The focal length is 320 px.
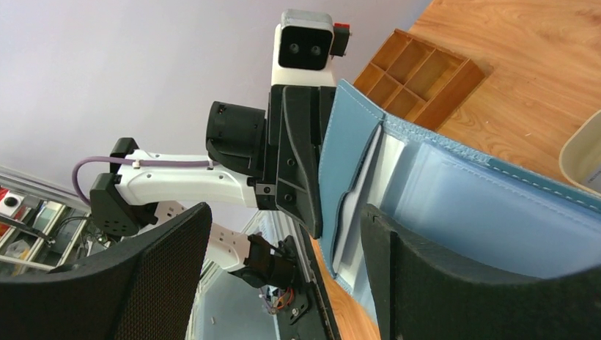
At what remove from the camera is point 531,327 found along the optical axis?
45 mm

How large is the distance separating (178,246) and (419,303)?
7.6cm

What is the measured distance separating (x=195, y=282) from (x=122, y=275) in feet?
0.183

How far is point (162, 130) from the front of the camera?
0.778 m

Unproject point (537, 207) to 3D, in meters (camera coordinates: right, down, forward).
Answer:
(0.073, 0.011, 0.097)

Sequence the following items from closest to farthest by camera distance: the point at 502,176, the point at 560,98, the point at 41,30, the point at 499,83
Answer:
1. the point at 502,176
2. the point at 560,98
3. the point at 499,83
4. the point at 41,30

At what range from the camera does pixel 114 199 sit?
0.401 m

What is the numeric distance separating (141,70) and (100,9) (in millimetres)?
134

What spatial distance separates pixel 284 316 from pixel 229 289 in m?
0.319

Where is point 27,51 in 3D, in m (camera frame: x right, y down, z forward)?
(-0.556, -0.241, 0.630)

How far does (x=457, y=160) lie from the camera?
0.378 feet

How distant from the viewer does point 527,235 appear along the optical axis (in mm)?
99

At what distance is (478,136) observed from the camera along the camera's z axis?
18.47 inches

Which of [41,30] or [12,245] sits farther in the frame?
[12,245]

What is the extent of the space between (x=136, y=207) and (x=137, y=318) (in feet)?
1.332

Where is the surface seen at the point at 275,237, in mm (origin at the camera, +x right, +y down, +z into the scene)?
(-64, 175, 816)

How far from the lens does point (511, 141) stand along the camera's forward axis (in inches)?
16.72

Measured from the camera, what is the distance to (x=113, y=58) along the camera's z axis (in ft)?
2.201

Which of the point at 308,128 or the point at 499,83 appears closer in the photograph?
the point at 308,128

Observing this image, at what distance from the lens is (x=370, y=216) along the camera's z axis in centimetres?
12.8

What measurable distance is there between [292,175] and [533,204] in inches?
6.73

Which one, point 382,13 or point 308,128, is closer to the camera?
point 308,128

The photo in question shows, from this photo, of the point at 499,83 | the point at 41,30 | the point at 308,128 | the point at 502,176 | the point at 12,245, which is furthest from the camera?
the point at 12,245
